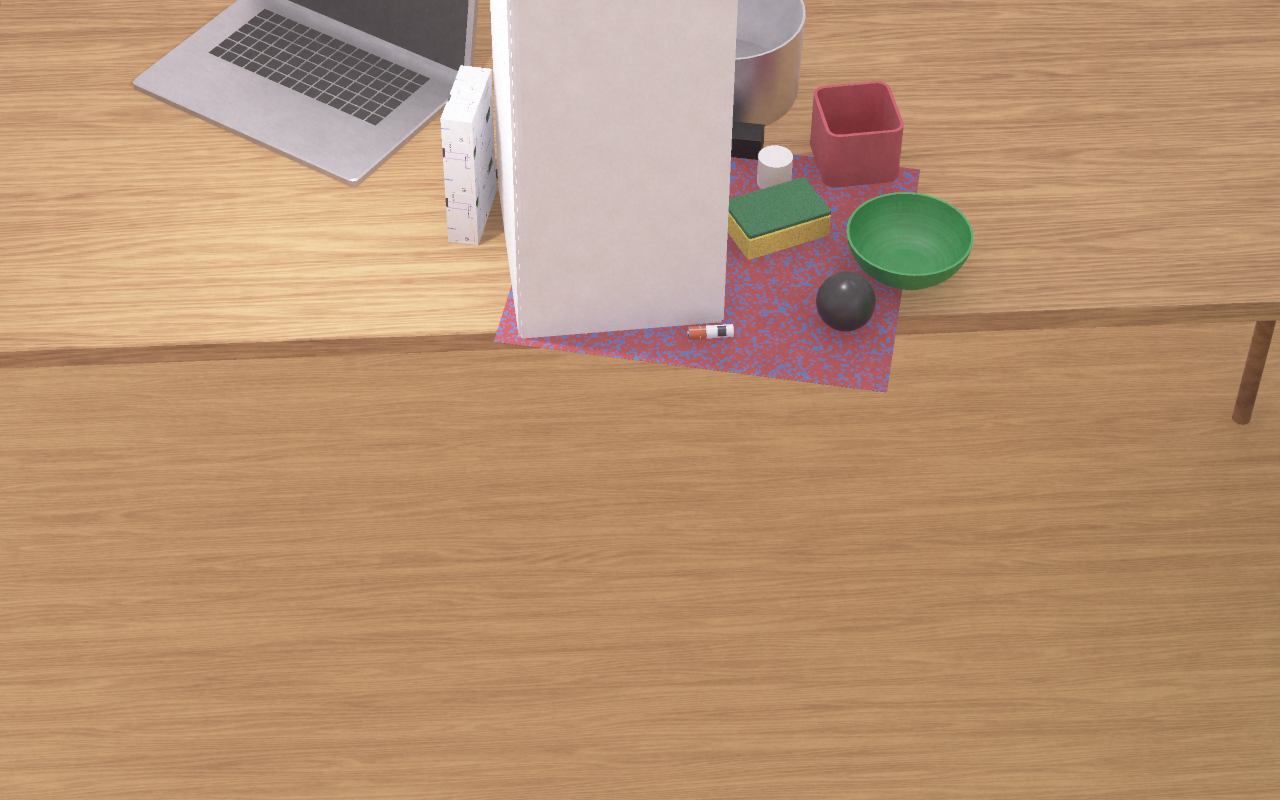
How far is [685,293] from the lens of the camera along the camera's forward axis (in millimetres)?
2711

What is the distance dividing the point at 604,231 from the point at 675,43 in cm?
25.4

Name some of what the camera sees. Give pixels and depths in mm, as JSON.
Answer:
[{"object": "cylinder", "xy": [774, 166], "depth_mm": 2883}, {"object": "box", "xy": [469, 154], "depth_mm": 2742}]

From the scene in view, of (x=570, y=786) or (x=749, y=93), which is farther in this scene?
(x=570, y=786)

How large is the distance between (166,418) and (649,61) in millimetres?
1519

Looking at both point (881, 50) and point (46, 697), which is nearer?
point (881, 50)

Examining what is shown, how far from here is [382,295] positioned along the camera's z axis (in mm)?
2777

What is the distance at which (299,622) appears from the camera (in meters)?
3.469

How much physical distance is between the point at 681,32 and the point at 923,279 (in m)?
0.455

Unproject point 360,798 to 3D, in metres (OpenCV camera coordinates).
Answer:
(-0.372, 0.530, 3.255)

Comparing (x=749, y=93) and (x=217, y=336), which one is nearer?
(x=217, y=336)

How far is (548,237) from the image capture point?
2.628 metres

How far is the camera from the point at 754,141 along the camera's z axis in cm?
293.3

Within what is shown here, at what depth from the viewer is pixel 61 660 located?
341.7 cm

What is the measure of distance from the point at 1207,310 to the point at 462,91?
880 mm

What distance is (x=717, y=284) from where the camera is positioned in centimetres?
270.8

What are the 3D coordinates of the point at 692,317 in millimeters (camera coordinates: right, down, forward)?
(59, -92, 2739)

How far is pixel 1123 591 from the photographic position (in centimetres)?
352.3
